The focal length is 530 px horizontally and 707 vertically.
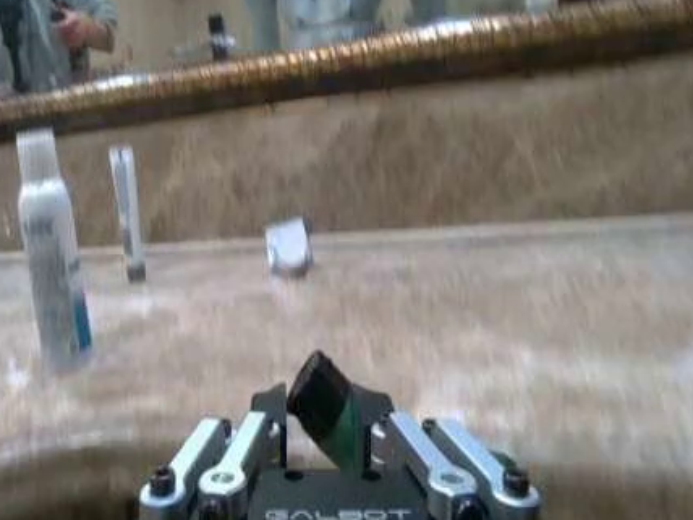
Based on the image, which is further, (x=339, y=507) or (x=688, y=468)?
(x=688, y=468)

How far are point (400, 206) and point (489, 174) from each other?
10.6 centimetres

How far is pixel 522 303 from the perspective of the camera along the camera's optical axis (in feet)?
1.455

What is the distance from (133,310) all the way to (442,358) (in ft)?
1.010

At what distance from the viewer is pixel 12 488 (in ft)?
0.960

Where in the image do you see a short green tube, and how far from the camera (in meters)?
(329, 417), 0.198 meters

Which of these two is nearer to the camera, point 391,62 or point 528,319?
point 528,319

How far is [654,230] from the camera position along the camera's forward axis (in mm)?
577

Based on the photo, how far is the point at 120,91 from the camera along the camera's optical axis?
0.679 meters

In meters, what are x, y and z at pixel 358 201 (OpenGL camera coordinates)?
(0.013, 0.055, -0.661)

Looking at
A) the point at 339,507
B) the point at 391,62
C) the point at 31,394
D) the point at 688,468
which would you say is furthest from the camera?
the point at 391,62

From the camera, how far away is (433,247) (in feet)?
1.995

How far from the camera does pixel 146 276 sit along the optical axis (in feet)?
1.973

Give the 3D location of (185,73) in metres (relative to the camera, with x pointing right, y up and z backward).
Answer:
(-0.210, 0.182, -0.663)

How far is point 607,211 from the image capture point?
2.022 feet

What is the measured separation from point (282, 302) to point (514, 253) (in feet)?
0.794

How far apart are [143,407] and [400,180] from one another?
0.393m

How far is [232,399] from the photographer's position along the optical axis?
0.343 meters
